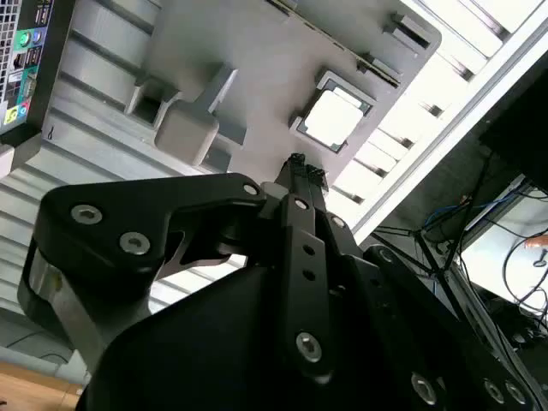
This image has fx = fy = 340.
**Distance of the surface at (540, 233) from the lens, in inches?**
49.9 in

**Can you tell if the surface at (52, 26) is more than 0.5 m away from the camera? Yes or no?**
no

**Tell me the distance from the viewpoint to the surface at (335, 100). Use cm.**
30.2 cm

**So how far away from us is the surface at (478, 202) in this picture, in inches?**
50.6 in

